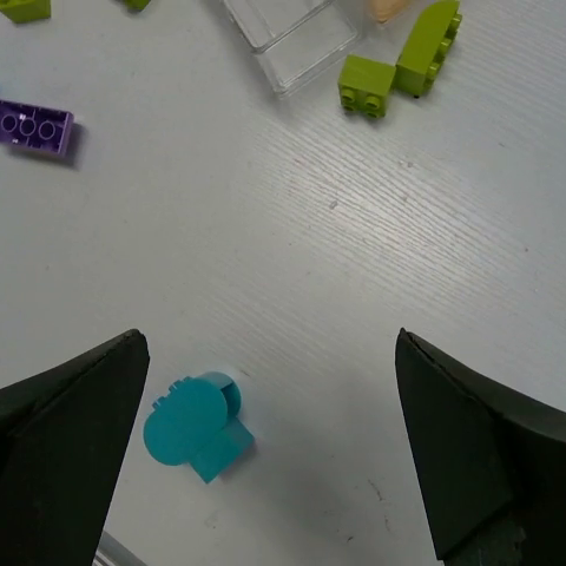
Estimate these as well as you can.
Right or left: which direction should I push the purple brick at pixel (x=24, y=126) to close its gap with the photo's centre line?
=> right
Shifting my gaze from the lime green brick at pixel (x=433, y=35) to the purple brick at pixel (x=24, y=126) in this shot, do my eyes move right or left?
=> left
